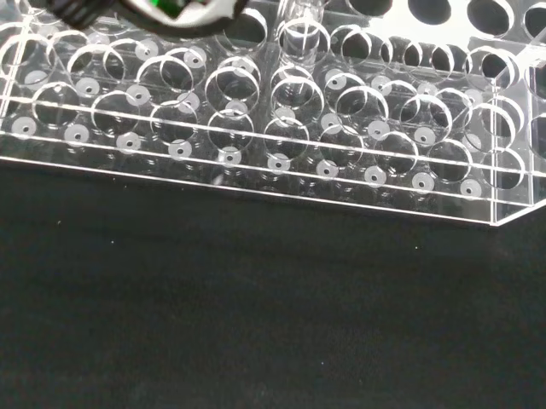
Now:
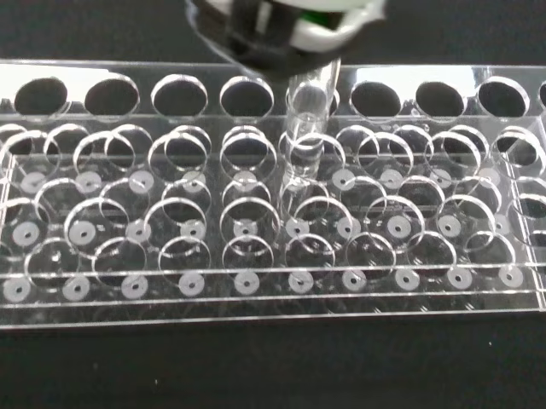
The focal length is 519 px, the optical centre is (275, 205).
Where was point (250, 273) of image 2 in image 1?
[233, 149]
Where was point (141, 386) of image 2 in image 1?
[127, 228]
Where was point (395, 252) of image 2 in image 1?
[368, 151]
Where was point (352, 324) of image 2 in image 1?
[318, 208]
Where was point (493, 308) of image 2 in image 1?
[446, 215]
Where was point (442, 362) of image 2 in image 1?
[390, 252]
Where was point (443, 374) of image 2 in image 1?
[388, 261]
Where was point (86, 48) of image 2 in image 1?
out of view
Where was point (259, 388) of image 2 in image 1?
[228, 247]
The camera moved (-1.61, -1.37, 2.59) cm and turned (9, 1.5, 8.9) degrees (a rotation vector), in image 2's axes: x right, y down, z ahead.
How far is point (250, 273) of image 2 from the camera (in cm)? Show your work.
In image 1: (233, 149)
Lens distortion: small
Corrected for the turn = (233, 149) rotated by (-9, -1.5, -8.9) degrees = (218, 239)
Shift in y = 239 - 273 = -34 px
Pixels from centre = 239 - 205 = 34 px
Depth = (focal length · move down - pixels from centre · move ahead) / shift = (519 · (-1.37) - 34 · 2.59) / (-34) = (-711.03 - 88.06) / (-34) = -799.09 / (-34) = 23.5 cm
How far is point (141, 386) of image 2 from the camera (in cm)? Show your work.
In image 1: (127, 228)
Lens distortion: small
Corrected for the turn = (127, 228) rotated by (-9, -1.5, -8.9) degrees = (121, 336)
Shift in y = 336 - 386 = -50 px
Pixels from centre = 336 - 205 = 131 px
Depth = (focal length · move down - pixels from centre · move ahead) / shift = (519 · (-1.37) - 131 · 2.59) / (-50) = (-711.03 - 339.29) / (-50) = -1050.32 / (-50) = 21.0 cm
